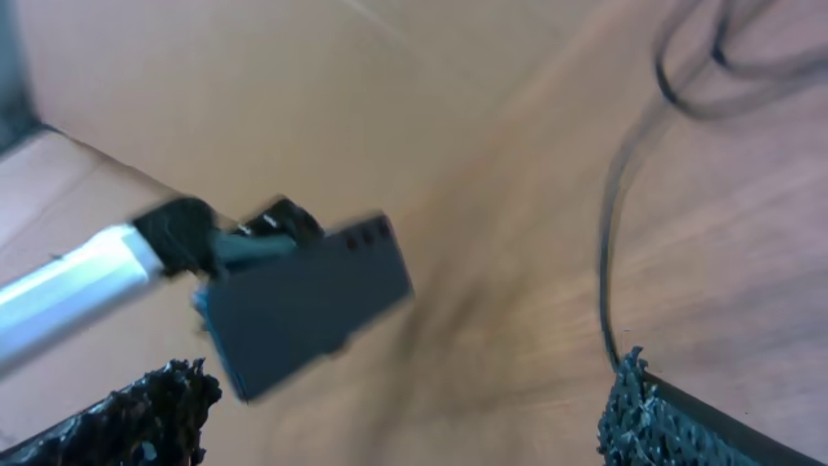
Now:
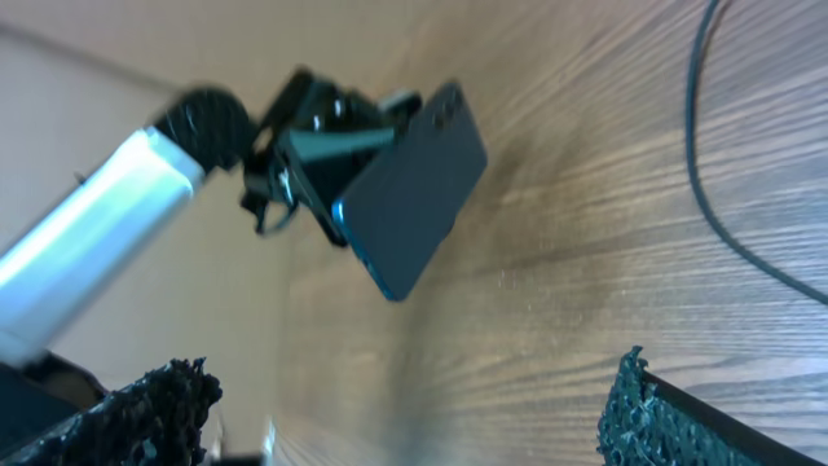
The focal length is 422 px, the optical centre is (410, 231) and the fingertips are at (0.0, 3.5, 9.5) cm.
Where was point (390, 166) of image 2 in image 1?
[276, 265]
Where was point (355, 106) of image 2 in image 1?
[288, 222]
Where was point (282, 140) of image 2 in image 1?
[214, 241]
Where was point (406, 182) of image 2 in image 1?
[294, 283]
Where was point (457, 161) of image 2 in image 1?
[369, 282]
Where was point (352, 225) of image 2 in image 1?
[214, 316]
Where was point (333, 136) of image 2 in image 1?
[251, 242]
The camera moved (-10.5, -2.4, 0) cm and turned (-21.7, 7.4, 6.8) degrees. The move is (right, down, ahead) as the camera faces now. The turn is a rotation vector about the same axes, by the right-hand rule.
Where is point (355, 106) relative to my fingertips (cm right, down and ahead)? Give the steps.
Same point in image 1: (288, 222)
Lens distortion: small
With the camera's turn undone = (288, 222) rotated by (21.7, -7.4, -6.8) degrees = (203, 69)
Parallax in x = 203 - 355 = -152 px
Pixels from centre = 203 - 410 = -207 px
Depth = (focal length * move right - pixels from centre * move ahead) / parallax = (422 * (-10.5) - (-207) * 0) / (-152) = (-4431 - 0) / (-152) = -4431 / (-152) = 29.2 cm
Right of the camera = (x - centre x) * depth / focal length = (355 - 410) * 29.2 / 422 = -3.8 cm
Down from the camera = (y - centre y) * depth / focal length = (106 - 231) * 29.2 / 422 = -8.6 cm
Offset = (right, down, depth) - fingertips = (-3.8, -8.6, 29.2) - (0.0, 3.5, 9.5) = (-3.8, -12.1, 19.7) cm
Between the fingers? no
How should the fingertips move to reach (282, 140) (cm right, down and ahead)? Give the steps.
Same point in image 1: (214, 241)
Lens distortion: small
With the camera's turn undone = (214, 241) rotated by (21.7, -7.4, -6.8) degrees = (122, 100)
Parallax in x = 122 - 282 = -160 px
Pixels from centre = 122 - 410 = -288 px
Depth = (focal length * move right - pixels from centre * move ahead) / parallax = (422 * (-10.5) - (-288) * 0) / (-160) = (-4431 - 0) / (-160) = -4431 / (-160) = 27.7 cm
Right of the camera = (x - centre x) * depth / focal length = (282 - 410) * 27.7 / 422 = -8.4 cm
Down from the camera = (y - centre y) * depth / focal length = (140 - 231) * 27.7 / 422 = -6.0 cm
Offset = (right, down, depth) - fingertips = (-8.4, -6.0, 27.7) - (0.0, 3.5, 9.5) = (-8.4, -9.5, 18.2) cm
Between the fingers? no
